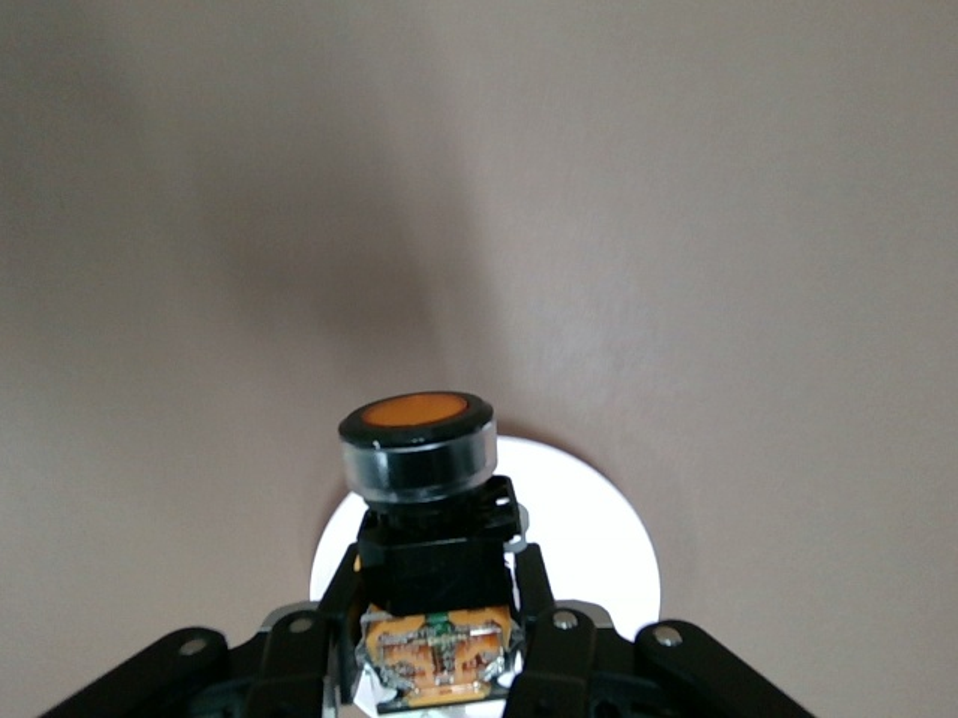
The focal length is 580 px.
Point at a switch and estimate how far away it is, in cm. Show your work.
Pixel: (418, 449)
Edges: (357, 556), (521, 542)
Span in pixels = √((521 - 357)² + (556 - 542)²) = 165 px
True span ≈ 3.7 cm
Depth = focal length × true span / span in pixels = 580 × 3.7 / 165 = 13.0 cm
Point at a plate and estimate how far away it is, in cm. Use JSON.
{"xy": [608, 542], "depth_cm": 30.5}
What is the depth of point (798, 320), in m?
0.290
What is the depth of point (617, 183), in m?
0.280
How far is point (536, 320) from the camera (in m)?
0.292
